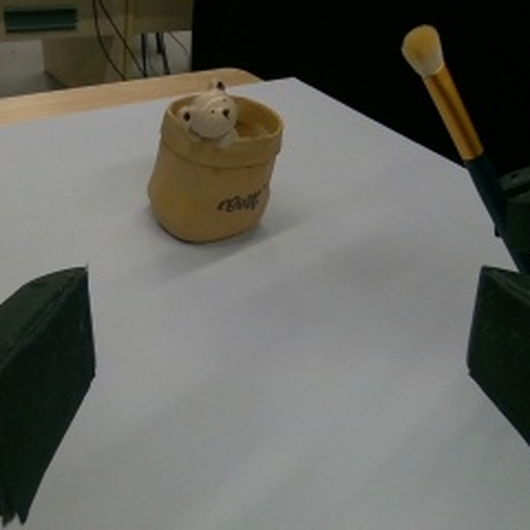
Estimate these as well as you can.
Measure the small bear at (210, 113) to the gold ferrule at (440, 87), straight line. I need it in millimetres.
136 mm
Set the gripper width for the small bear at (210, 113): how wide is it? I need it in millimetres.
30 mm
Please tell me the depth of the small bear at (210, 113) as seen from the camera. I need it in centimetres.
26.3 cm
